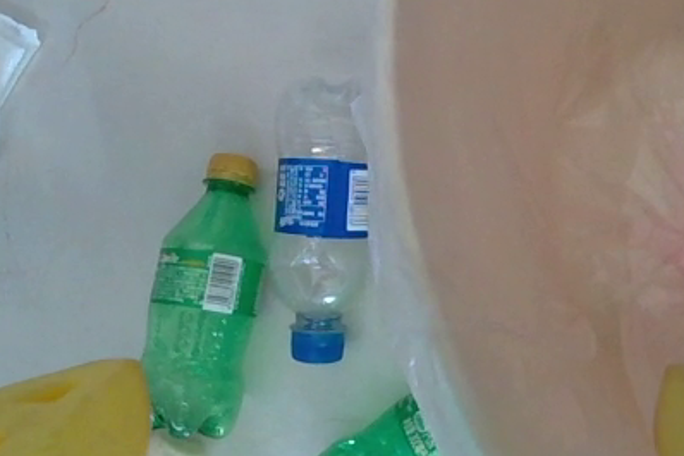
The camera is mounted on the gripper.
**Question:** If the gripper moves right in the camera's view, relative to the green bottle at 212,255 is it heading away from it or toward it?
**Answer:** away from it

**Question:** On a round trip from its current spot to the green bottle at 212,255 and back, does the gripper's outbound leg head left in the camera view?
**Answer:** yes

